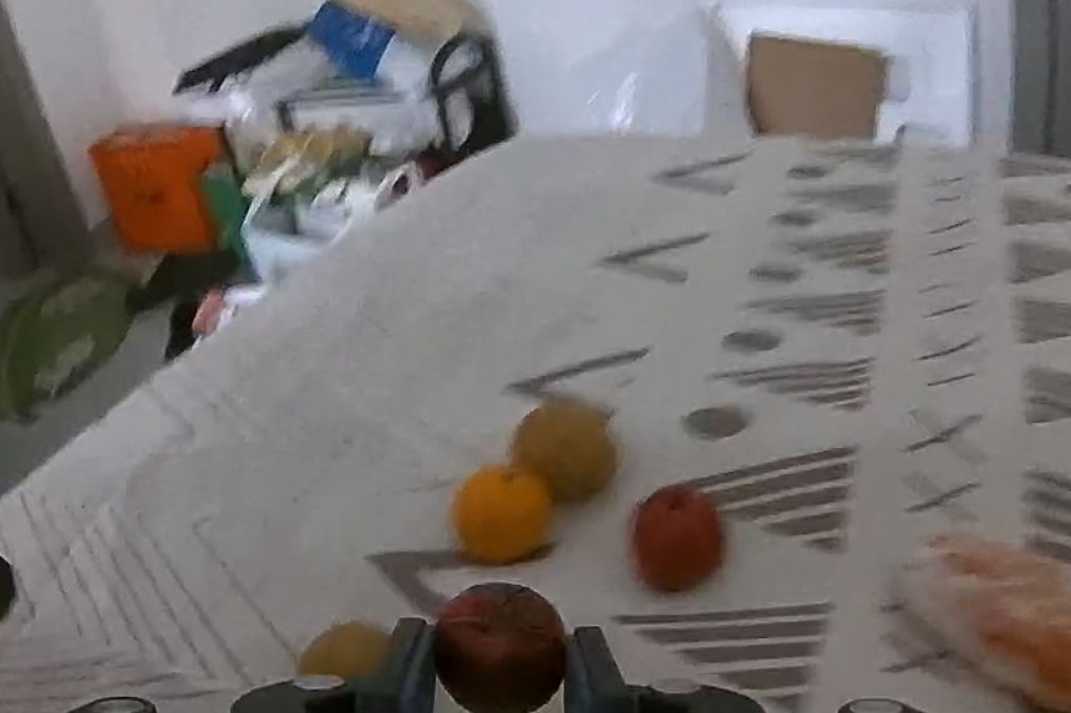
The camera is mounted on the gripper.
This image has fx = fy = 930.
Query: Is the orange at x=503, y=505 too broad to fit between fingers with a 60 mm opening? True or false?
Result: false
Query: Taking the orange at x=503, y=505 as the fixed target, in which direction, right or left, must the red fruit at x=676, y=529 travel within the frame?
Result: left
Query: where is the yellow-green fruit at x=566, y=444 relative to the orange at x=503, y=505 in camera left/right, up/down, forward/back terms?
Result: right 16 mm, up 15 mm and forward 12 mm
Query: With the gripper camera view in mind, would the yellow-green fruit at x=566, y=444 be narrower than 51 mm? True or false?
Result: true
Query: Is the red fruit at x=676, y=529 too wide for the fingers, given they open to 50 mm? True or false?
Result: false
